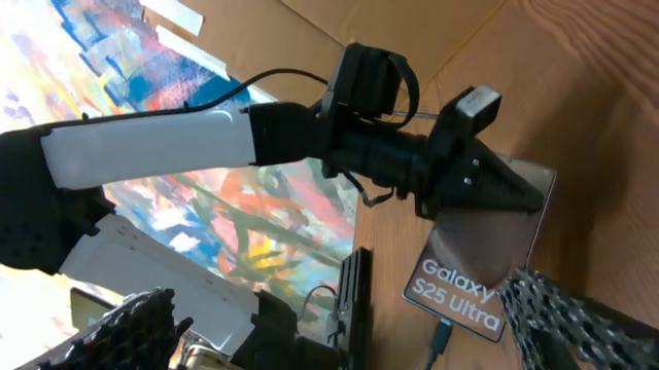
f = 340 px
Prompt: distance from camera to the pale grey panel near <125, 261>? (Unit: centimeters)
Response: Roughly 32.3 centimeters from the viewpoint.

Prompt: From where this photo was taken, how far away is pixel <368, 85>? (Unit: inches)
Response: About 12.8 inches from the camera.

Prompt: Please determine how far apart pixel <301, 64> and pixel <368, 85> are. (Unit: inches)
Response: 18.5 inches

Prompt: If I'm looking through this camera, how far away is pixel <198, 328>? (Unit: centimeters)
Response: Estimated at 35.1 centimeters.

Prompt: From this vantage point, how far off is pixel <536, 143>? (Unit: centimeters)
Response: It's about 36.8 centimeters away.

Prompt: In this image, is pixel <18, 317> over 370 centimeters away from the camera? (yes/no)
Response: no

